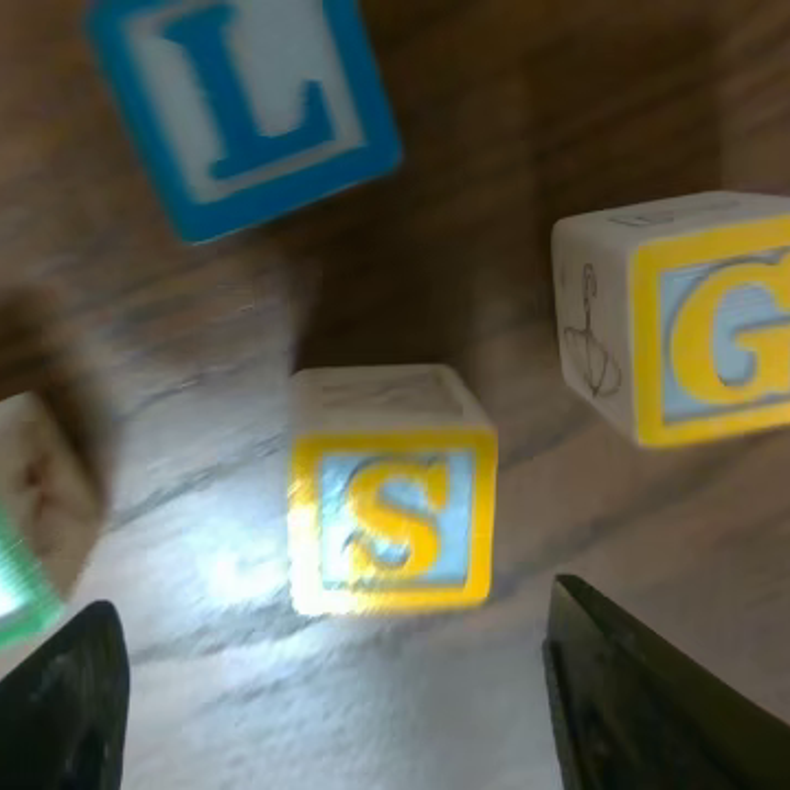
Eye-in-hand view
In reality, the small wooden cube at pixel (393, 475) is 0.030 m wide.
